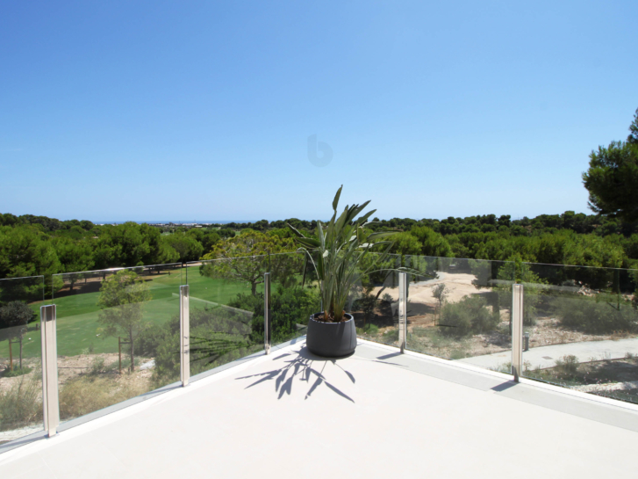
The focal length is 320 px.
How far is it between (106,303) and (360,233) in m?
2.59

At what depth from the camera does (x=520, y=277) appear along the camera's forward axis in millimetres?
3029

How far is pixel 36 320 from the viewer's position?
6.60 ft

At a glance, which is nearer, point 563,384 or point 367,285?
point 563,384

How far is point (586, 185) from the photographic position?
6.32 metres

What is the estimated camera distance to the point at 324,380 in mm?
2958

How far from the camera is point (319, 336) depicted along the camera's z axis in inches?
138

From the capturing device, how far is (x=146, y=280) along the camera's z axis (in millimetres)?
2563

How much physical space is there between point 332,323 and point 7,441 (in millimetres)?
2551

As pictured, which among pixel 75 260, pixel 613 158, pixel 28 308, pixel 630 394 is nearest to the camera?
pixel 28 308

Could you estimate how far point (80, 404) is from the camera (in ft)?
7.29

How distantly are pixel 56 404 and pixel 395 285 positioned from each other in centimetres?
329

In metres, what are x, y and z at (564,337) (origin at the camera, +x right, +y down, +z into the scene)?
(2.19, 0.87, 2.84)

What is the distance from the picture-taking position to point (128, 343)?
2.45m

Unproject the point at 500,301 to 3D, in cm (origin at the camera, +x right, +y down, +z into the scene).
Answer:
(181, 62, 317)

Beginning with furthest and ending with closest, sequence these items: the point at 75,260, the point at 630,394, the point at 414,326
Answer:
the point at 75,260 → the point at 414,326 → the point at 630,394

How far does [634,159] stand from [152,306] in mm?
8102

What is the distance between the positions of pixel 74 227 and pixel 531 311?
82.7 ft

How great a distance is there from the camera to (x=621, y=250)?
6.57 meters

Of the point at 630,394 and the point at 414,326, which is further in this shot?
the point at 414,326

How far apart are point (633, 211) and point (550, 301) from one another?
5.17 meters

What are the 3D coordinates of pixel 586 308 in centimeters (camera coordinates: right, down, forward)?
(235, 60, 280)
